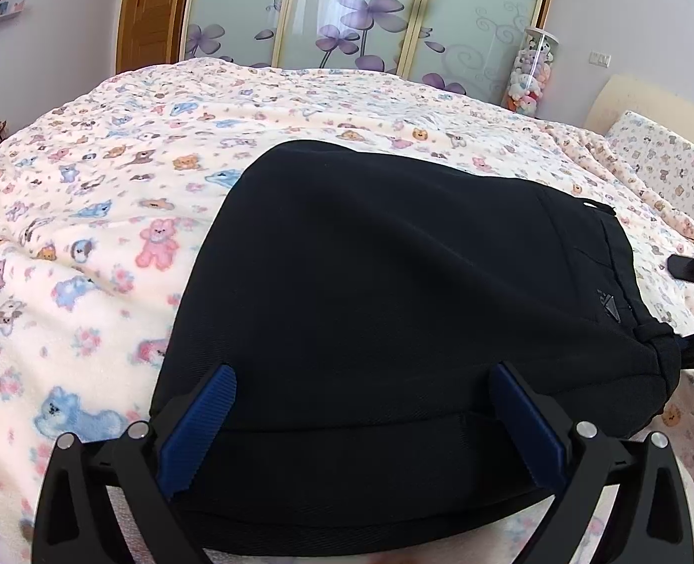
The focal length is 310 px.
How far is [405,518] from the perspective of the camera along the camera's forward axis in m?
0.082

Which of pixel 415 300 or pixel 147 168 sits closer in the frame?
pixel 415 300

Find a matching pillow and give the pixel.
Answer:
[679,165]

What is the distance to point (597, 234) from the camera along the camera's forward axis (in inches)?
7.34

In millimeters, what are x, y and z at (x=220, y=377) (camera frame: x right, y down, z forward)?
(-44, 33, 97)

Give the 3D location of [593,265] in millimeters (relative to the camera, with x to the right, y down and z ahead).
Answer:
(174, -12, 167)

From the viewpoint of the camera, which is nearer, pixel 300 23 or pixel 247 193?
pixel 247 193

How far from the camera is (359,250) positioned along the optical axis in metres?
0.146

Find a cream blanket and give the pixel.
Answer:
(90, 205)

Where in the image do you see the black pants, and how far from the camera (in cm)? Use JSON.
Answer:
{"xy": [390, 304], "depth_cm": 13.1}

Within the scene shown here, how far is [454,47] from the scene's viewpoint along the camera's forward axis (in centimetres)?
157.2

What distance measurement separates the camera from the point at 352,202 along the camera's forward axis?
0.530 feet

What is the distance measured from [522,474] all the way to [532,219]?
16.5cm

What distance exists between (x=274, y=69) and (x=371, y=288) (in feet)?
3.671

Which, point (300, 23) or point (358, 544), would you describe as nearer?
point (358, 544)

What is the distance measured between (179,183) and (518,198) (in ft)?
0.917

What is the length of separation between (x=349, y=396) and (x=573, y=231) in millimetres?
201

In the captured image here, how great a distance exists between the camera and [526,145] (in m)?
0.651

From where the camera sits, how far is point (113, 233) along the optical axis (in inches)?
6.37

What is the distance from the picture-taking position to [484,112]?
33.44 inches
